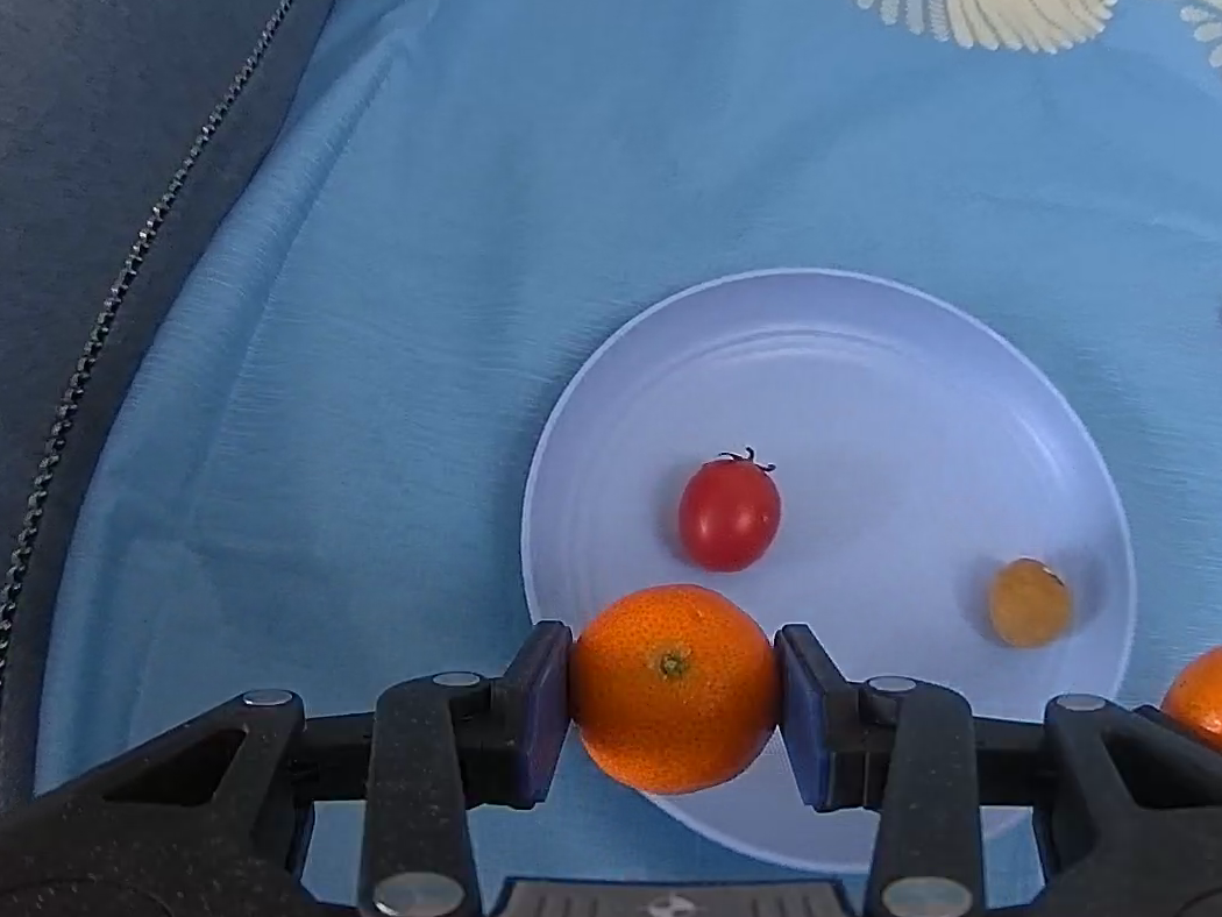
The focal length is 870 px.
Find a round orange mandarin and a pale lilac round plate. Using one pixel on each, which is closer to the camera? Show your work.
Round orange mandarin: pixel (674, 686), depth ~ 12.8 cm
Pale lilac round plate: pixel (879, 379), depth ~ 29.5 cm
Depths: 12.8 < 29.5
Closer to the camera: round orange mandarin
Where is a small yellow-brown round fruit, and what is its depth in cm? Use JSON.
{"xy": [1030, 603], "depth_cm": 25.1}
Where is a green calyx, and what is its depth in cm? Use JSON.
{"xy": [748, 460], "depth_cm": 27.8}
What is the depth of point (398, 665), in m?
0.232
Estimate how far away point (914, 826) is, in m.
0.071
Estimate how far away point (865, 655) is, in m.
0.255
